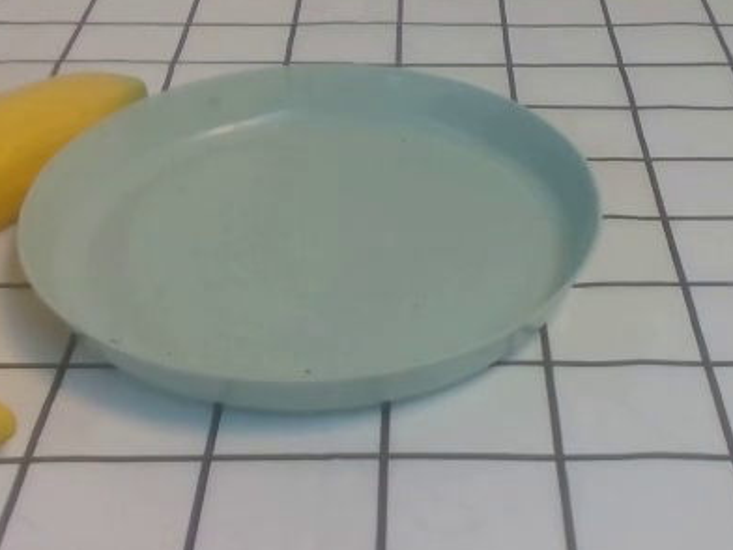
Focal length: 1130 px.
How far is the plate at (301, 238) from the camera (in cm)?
36.2
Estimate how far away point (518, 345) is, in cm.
34.7
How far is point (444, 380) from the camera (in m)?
0.33
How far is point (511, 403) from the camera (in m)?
0.33
